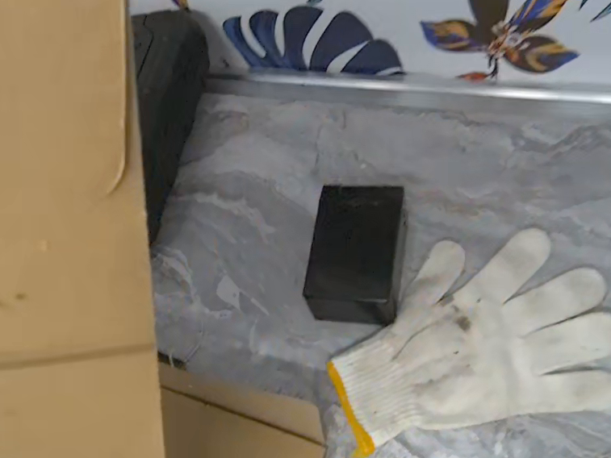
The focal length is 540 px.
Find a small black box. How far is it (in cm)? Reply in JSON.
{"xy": [353, 249], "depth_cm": 43.7}
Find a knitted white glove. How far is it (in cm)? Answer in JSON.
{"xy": [487, 345], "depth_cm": 41.3}
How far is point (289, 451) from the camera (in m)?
0.428
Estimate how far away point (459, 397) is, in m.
0.404
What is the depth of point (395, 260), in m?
0.428
